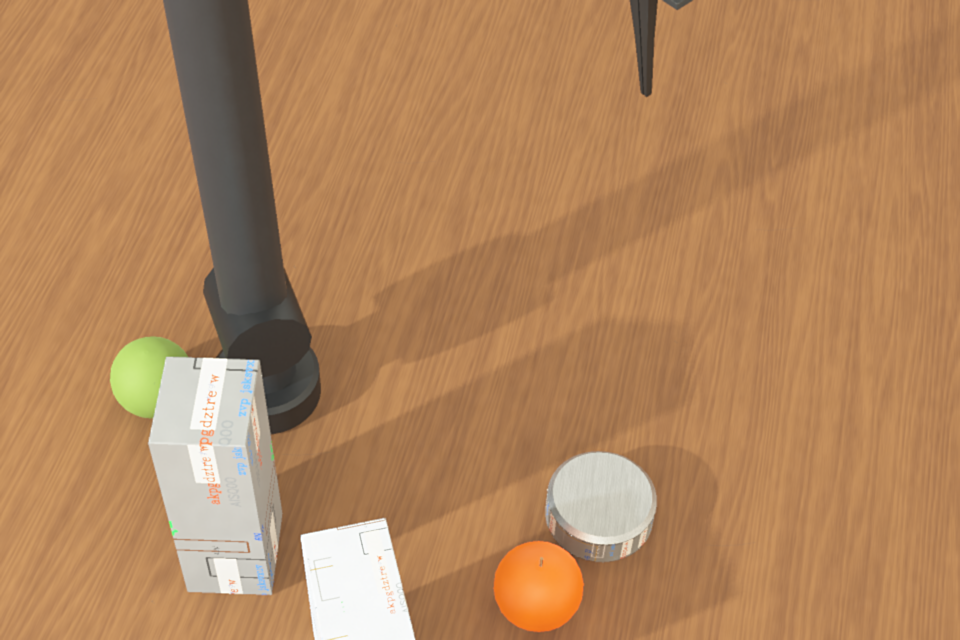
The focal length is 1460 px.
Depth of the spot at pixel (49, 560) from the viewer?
1122 mm.
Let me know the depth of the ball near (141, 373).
Close to 1160 mm.
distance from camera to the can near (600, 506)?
Maybe 1124 mm.
